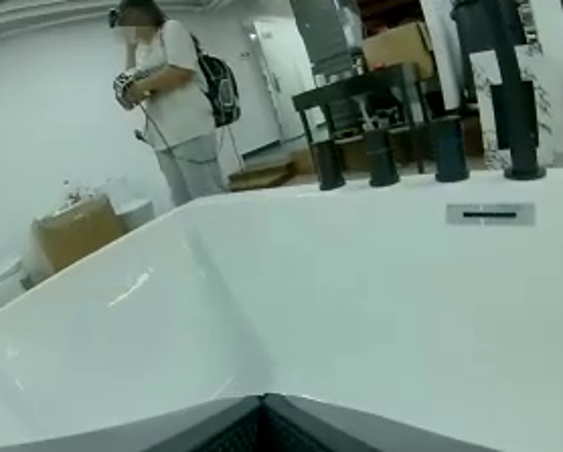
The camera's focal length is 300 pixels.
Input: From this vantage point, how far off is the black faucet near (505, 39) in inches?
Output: 11.6 inches
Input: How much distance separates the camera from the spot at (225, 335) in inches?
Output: 29.6 inches
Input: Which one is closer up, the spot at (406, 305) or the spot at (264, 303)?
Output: the spot at (406, 305)
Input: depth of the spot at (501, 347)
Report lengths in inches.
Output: 14.1 inches
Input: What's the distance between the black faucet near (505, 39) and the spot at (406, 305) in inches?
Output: 15.4 inches
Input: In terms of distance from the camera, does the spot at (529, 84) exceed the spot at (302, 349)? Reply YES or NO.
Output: YES
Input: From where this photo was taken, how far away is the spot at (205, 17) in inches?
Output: 147.4 inches
